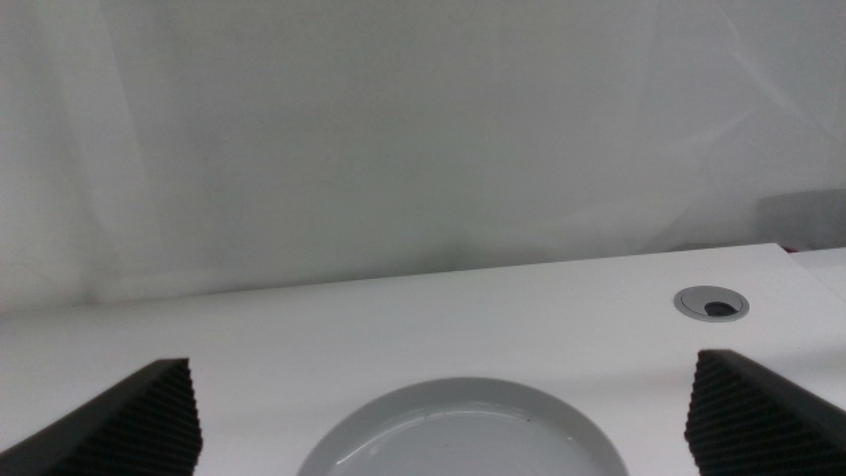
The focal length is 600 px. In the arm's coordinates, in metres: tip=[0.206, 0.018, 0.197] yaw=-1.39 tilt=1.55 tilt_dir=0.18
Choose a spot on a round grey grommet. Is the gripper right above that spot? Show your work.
Round grey grommet: pixel (706, 303)
Spot straight below the gripper: below the image
Gap right in the image ≈ 0.215 m
Gap up in the image ≈ 0.351 m
Image right, in the arm's axes = (cos(yaw), sin(yaw)) = (cos(-1.39), sin(-1.39)) = (0.180, -0.984)
Image up, in the arm's axes = (-sin(yaw), cos(yaw)) = (0.984, 0.180)
Move = gap right · image right + gap up · image up = 0.215 · (0.180, -0.984) + 0.351 · (0.984, 0.180) = (0.384, -0.148) m
Goal = tip + move = (0.206, 0.018) + (0.384, -0.148) = (0.590, -0.130) m
Distance to move = √(0.384² + (-0.148)²) = 0.412 m
Lined up (within 0.02 m)? 0.412 ≥ 0.02, so no
